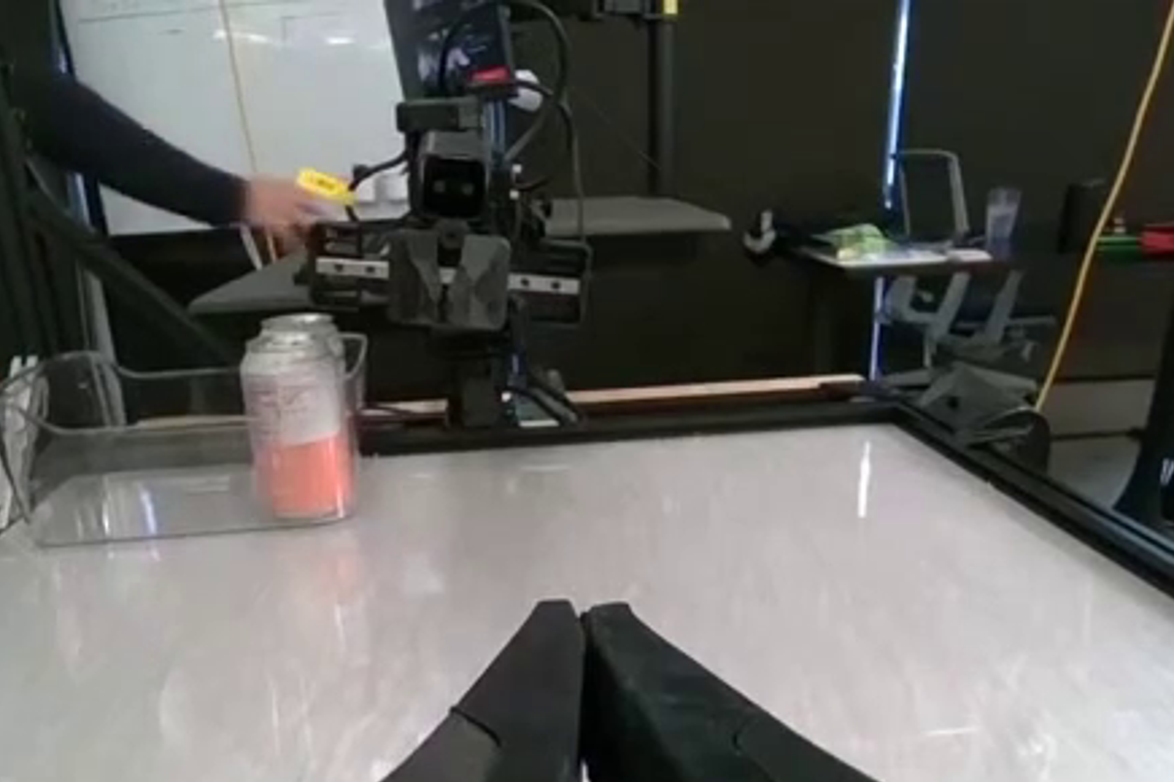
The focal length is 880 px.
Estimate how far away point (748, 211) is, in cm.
318.9
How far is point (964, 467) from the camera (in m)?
0.676
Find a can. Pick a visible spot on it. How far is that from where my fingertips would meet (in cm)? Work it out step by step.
Where the fingertips would meet: at (591, 634), depth ≈ 10.9 cm
Can: at (292, 368), depth ≈ 59.7 cm
Ahead = object depth - fingertip depth = 59.7 - 10.9 = 48.8 cm
Right of the fingertips ≈ -15.6 cm
Down from the fingertips ≈ -9.9 cm
Straight-line distance = sqrt(ahead^2 + right^2 + down^2) = sqrt(48.8^2 + (-15.6)^2 + (-9.9)^2) = 52.2 cm
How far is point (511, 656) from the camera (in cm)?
8.8
